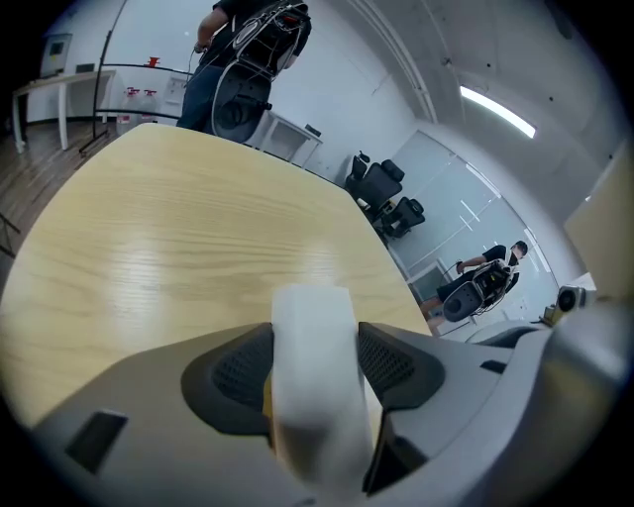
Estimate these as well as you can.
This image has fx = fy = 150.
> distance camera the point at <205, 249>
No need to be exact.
Approximately 12cm.
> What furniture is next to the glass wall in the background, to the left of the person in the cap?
Black office chairs
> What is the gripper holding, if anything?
The gripper is holding a white, blurry, block-like object between its fingers.
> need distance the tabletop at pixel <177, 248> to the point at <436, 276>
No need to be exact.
Approximately 348cm.
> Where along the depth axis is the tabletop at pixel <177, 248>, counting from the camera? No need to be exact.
Approximately 11cm.
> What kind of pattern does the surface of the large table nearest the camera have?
Light wood grain
